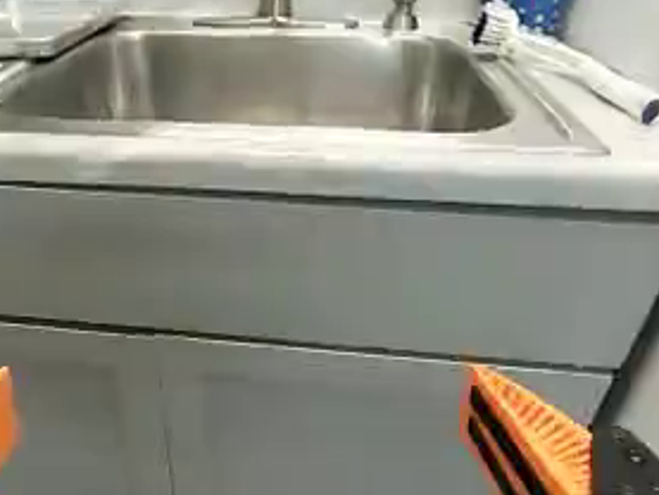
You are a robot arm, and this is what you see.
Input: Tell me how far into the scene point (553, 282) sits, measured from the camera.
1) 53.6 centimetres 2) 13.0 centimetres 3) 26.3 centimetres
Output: 1)
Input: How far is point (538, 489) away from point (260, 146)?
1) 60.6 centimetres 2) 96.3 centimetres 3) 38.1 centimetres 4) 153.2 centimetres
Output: 3)
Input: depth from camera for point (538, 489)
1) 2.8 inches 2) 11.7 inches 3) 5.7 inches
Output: 3)
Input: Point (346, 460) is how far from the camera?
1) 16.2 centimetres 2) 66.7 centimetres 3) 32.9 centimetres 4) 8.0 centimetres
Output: 2)
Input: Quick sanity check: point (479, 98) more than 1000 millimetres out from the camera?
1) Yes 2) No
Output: 2)
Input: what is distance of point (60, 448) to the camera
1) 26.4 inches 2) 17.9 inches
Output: 1)
